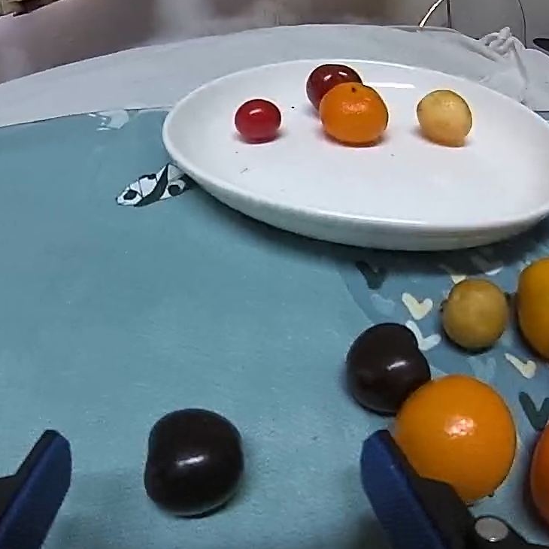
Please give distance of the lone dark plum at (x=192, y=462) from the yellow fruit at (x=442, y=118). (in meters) 0.266 m
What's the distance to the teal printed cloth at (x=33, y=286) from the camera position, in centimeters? 21.5 cm
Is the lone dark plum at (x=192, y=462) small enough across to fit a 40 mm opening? yes
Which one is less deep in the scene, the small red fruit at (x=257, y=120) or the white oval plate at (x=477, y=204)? the white oval plate
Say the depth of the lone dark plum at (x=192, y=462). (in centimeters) 12.1 cm
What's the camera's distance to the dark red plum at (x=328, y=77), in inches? 11.3 in
